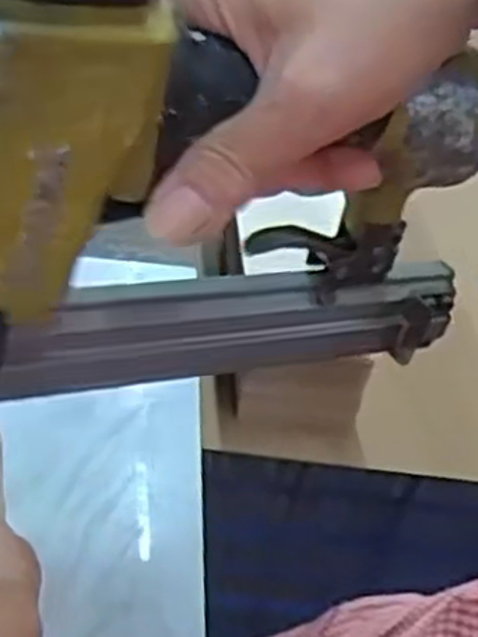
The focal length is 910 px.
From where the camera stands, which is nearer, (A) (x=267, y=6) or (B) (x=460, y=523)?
(A) (x=267, y=6)

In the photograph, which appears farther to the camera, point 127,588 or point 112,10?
point 127,588

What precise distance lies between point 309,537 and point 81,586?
0.558 meters

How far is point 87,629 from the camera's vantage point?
336 mm

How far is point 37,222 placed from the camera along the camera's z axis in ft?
0.755

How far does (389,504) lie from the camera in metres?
0.873

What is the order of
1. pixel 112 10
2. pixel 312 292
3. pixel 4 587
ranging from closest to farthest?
pixel 112 10 < pixel 4 587 < pixel 312 292

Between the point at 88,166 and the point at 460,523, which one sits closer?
the point at 88,166

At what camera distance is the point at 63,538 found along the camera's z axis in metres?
0.368

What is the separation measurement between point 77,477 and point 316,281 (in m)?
0.133

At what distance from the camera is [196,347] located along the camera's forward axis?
32.7cm

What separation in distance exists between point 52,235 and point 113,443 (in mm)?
185

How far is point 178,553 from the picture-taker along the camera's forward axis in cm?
37.0

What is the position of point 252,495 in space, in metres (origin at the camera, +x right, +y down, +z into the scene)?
(0.009, 0.158, 0.854)

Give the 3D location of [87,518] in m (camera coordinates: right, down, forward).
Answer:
(-0.063, 0.081, 0.376)

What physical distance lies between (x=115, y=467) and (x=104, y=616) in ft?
0.234

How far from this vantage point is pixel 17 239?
0.760ft

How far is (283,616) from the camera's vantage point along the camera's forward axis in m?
0.952

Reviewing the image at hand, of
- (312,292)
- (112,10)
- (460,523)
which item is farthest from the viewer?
(460,523)

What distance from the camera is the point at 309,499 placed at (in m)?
0.864

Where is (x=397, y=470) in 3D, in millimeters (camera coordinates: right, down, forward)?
(127, 122, 792)
